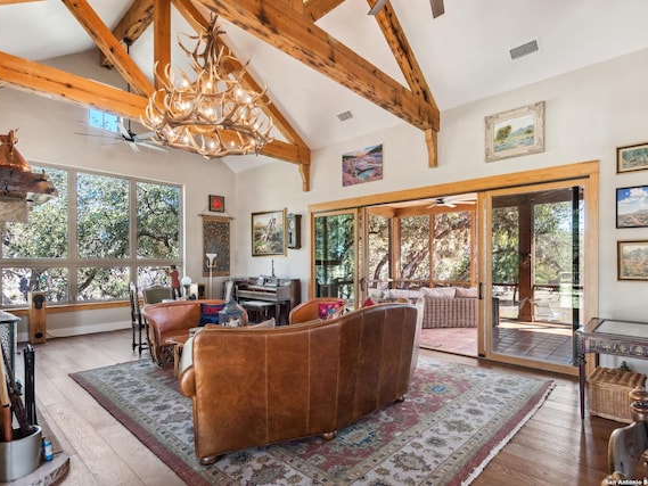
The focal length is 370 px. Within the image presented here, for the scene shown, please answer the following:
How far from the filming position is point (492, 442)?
2.59m

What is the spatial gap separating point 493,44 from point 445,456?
172 inches

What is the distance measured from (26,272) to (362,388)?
246 inches

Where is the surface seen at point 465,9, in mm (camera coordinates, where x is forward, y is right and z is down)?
(4038, 1585, -2617)

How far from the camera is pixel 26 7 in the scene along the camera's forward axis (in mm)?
4766

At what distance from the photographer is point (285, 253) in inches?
302

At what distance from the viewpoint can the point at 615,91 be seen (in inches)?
149

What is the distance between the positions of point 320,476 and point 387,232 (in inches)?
306

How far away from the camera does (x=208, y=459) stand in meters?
2.38

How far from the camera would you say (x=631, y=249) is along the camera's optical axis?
3.62 m

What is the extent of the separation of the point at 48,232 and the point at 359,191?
211 inches

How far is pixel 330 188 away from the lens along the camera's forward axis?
6.84 meters

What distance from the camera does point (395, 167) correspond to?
229 inches

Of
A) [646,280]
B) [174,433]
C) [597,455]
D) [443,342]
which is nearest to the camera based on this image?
[597,455]

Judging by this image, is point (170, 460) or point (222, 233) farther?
point (222, 233)

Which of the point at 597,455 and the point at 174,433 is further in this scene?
the point at 174,433

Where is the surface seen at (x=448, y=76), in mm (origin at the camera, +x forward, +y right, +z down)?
(4805, 1656, -2214)

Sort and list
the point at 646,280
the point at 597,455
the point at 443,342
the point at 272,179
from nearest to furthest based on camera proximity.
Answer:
the point at 597,455 → the point at 646,280 → the point at 443,342 → the point at 272,179

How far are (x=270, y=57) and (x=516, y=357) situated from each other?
561 cm

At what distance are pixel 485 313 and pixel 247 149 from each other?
365 cm

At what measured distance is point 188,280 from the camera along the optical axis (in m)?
6.41

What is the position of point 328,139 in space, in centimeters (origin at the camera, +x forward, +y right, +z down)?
(676, 9, -192)
